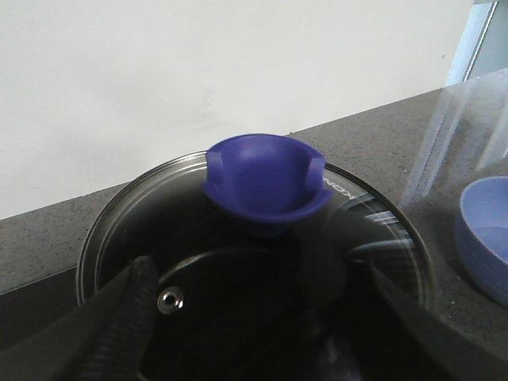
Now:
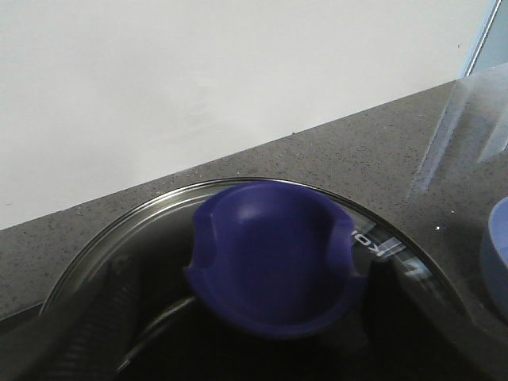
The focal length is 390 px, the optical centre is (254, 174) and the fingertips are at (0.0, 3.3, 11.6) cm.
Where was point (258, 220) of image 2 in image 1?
[255, 161]
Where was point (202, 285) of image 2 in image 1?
[214, 193]
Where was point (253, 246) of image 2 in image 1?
[248, 175]
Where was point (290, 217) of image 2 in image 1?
[277, 158]
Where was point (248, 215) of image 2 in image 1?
[246, 156]
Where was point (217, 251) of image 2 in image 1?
[224, 177]
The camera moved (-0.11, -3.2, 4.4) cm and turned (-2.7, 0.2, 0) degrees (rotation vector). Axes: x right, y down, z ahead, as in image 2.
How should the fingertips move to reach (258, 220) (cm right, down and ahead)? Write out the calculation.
Same point in image 1: (255, 161)
Lens distortion: small
Corrected for the turn = (255, 161) rotated by (2.7, -0.2, 0) degrees = (254, 143)
Shift in y = 143 - 220 = -77 px
Pixels from centre = 143 - 174 = -31 px
Depth = (focal length * move down - pixels from centre * move ahead) / shift = (390 * (-3.2) - (-31) * 4.4) / (-77) = (-1248 - (-136.4)) / (-77) = -1111.6 / (-77) = 14.4 cm
Right of the camera = (x - centre x) * depth / focal length = (258 - 254) * 14.4 / 390 = 0.1 cm
Down from the camera = (y - centre y) * depth / focal length = (220 - 174) * 14.4 / 390 = 1.7 cm
Offset = (right, down, depth) - fingertips = (0.1, 1.7, 14.4) - (0.0, 3.3, 11.6) = (0.1, -1.6, 2.8) cm
Between the fingers? no
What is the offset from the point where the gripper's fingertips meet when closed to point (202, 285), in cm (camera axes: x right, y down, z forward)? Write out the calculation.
Same point in image 1: (214, 193)
Lens distortion: small
Corrected for the turn = (214, 193) rotated by (2.7, -0.2, 0) degrees = (213, 175)
Shift in y = 175 - 285 = -110 px
Pixels from centre = 175 - 174 = 1 px
Depth = (focal length * move down - pixels from centre * move ahead) / shift = (390 * (-3.2) - 1 * 4.4) / (-110) = (-1248 - 4.4) / (-110) = -1252.4 / (-110) = 11.4 cm
Right of the camera = (x - centre x) * depth / focal length = (202 - 254) * 11.4 / 390 = -1.5 cm
Down from the camera = (y - centre y) * depth / focal length = (285 - 174) * 11.4 / 390 = 3.2 cm
Offset = (right, down, depth) - fingertips = (-1.5, 3.2, 11.4) - (0.0, 3.3, 11.6) = (-1.5, -0.1, -0.2) cm
Between the fingers? yes
